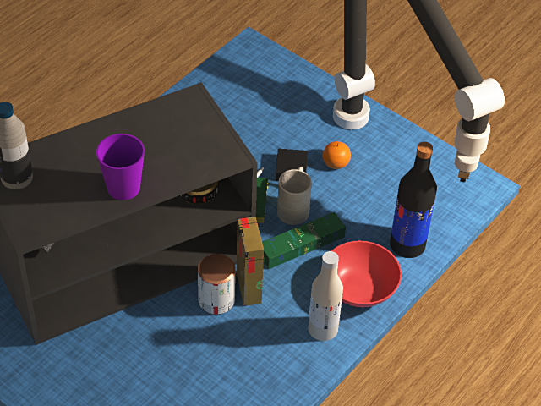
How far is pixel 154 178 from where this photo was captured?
2.404 metres

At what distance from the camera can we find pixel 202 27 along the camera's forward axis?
442.1 centimetres

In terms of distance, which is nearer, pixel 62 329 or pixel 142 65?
pixel 62 329

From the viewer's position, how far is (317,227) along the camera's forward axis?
8.770ft

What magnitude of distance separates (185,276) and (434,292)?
1.286 m

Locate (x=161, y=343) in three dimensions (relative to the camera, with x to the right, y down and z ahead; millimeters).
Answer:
(-214, 277, 2518)

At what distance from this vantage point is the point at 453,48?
2.391 m

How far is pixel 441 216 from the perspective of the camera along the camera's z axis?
2.749m

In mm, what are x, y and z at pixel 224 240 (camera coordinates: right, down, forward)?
(-96, 79, 2677)

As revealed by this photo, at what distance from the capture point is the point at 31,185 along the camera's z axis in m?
2.385

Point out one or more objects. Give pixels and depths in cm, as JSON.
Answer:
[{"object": "box", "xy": [290, 161], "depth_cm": 280.0}, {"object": "cup", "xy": [121, 165], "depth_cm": 238.5}]

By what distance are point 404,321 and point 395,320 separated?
108.0cm

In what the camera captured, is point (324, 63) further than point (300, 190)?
Yes

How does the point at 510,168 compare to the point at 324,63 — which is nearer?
the point at 510,168

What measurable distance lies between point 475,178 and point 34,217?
3.326 feet

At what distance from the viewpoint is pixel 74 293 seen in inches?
101.52

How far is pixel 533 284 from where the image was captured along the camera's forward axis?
3.747 meters

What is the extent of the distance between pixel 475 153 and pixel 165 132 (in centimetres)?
60.0
